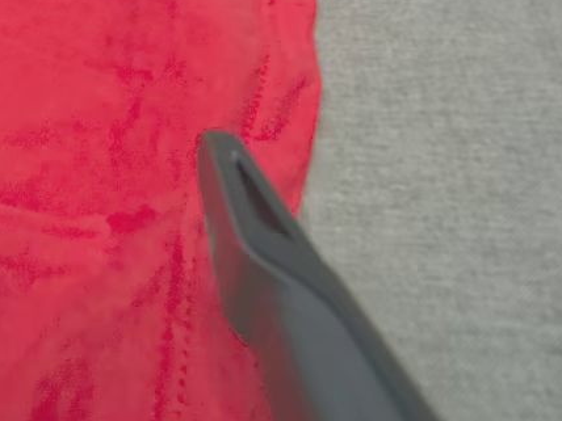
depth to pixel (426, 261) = 15.2 centimeters
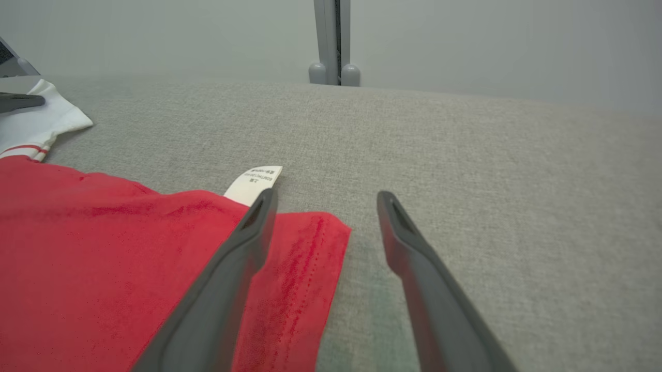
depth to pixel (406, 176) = 16.8 centimeters
